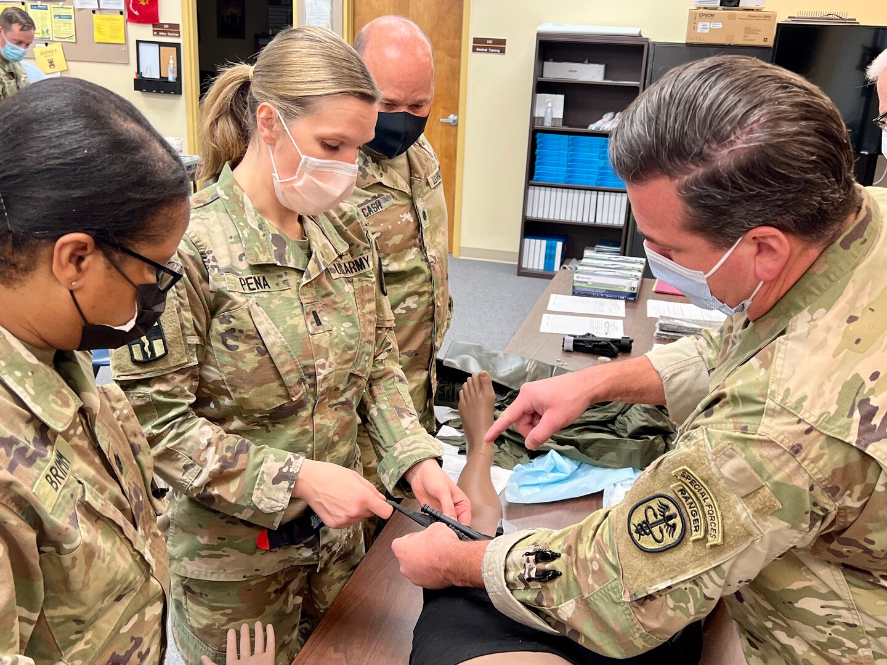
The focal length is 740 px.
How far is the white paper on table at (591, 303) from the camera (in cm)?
305.5
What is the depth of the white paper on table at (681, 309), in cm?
298.8
